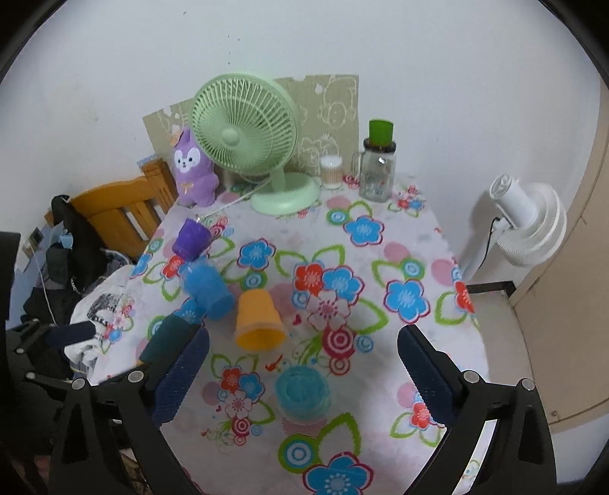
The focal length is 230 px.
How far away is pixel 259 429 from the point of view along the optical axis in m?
0.25

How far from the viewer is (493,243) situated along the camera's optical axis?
1.841 feet

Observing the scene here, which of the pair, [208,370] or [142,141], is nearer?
[208,370]

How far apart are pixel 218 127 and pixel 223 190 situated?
12.51 inches

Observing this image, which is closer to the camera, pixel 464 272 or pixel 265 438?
pixel 265 438

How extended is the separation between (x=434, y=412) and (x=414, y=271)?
355 mm

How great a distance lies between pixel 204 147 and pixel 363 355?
1.522 ft

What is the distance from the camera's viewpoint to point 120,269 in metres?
0.67

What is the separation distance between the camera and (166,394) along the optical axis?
6.6cm

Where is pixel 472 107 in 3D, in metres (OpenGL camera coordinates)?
(0.461, 0.416, -0.404)

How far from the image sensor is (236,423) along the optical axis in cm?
25.3

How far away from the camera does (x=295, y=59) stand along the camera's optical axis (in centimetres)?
39.2

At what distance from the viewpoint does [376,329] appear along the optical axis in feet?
1.07

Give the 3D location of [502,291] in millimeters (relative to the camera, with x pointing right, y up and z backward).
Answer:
(1248, -189, -1058)

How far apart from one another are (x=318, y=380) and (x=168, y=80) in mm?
722

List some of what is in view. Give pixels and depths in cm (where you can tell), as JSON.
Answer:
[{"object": "white floor fan", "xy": [529, 225]}, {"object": "small container", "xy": [330, 171], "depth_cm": 54.2}, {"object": "floral tablecloth", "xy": [381, 267], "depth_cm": 40.1}, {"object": "purple plush toy", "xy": [192, 171], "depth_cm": 52.5}, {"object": "light teal cup", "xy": [303, 392], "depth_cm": 21.2}, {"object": "green lid", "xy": [380, 133], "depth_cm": 40.8}]

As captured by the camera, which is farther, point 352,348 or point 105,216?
point 105,216

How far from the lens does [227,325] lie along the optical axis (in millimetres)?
359
